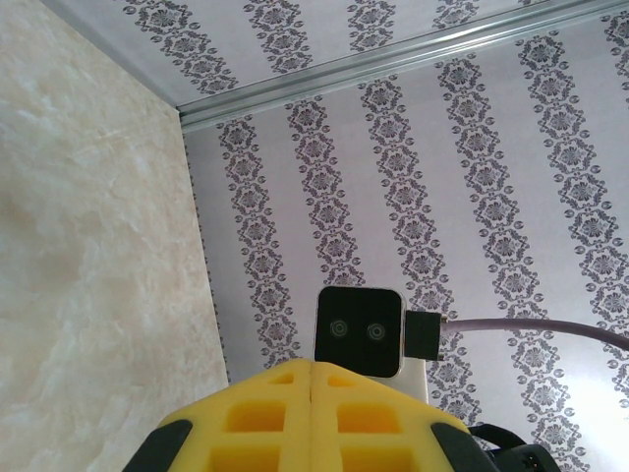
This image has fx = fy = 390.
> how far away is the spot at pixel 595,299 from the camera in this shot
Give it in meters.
Around 0.596 meters.
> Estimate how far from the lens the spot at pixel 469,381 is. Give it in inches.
Estimated at 24.2 inches.
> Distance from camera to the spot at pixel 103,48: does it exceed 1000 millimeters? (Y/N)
N
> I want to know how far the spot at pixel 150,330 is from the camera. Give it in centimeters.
Around 42.7 centimeters.
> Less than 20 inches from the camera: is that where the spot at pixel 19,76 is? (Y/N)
Y
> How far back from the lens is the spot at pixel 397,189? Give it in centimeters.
Looks like 66.1 centimeters.
